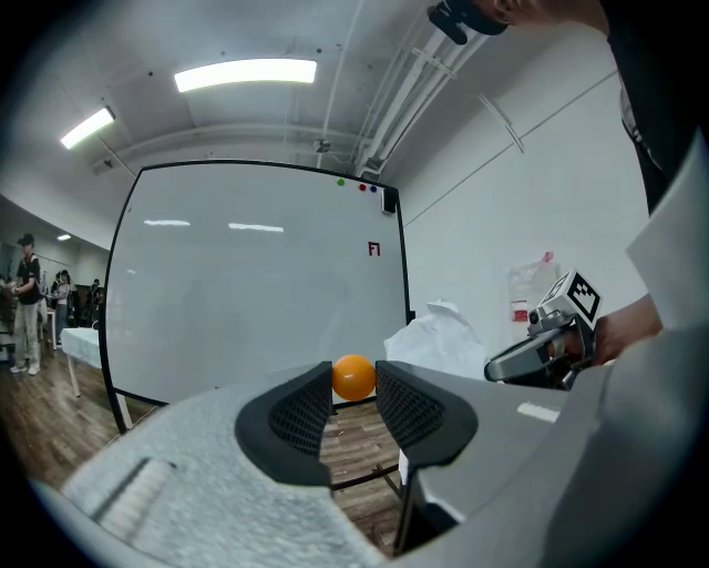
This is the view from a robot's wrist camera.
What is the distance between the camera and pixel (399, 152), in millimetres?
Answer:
Approx. 2177 mm
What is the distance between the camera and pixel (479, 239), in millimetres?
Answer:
Approx. 1098 mm
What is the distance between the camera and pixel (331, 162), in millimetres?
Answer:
Approx. 2253 mm
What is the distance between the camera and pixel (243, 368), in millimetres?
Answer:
Approx. 423 mm
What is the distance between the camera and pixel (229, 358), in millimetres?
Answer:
Approx. 413 mm
